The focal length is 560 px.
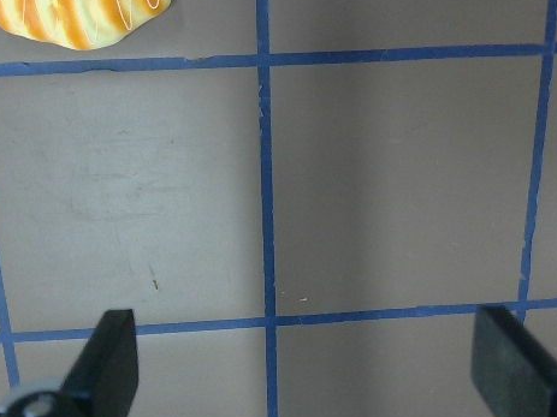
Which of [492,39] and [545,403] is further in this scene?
[492,39]

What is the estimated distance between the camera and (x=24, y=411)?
9.7 cm

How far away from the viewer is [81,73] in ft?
1.458

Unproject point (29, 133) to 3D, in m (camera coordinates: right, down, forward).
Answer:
(-0.205, -0.061, 0.456)

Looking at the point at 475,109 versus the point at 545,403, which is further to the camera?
the point at 475,109

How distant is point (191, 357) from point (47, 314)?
0.137 meters

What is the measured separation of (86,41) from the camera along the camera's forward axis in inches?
16.16

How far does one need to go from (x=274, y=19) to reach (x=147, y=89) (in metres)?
0.118

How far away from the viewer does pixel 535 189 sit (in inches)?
20.09

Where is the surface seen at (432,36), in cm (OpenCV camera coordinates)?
(12.6, -14.1, 45.9)

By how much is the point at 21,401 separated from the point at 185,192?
0.390m

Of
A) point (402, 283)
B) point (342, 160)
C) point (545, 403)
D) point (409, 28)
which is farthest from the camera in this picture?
point (402, 283)

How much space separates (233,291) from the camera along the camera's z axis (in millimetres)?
517

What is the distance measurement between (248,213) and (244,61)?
13.0cm

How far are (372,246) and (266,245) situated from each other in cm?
9.6

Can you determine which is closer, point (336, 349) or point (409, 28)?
point (409, 28)

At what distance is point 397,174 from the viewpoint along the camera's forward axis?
19.47 inches

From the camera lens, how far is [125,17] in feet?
1.318

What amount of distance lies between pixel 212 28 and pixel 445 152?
22.5 cm

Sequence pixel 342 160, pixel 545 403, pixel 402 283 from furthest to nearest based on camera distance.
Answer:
pixel 402 283, pixel 342 160, pixel 545 403

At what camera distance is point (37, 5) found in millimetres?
398

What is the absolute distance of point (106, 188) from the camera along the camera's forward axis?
476 mm

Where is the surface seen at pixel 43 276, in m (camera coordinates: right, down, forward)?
(-0.208, 0.061, 0.497)
